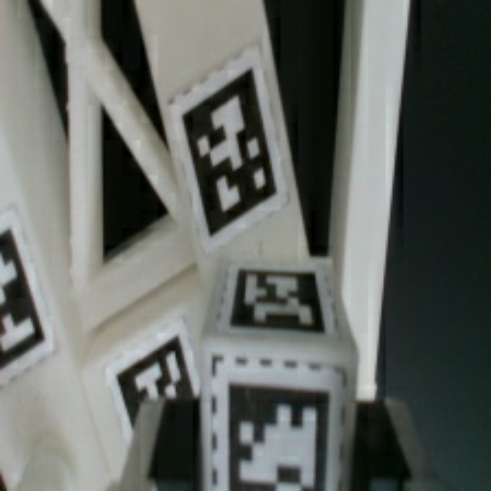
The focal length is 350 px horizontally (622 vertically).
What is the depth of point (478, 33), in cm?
18.4
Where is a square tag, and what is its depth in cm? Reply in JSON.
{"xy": [226, 134], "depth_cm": 9.7}
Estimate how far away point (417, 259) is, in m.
0.203
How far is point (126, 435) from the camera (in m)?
0.111
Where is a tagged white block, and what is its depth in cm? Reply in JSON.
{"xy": [279, 356], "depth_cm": 6.4}
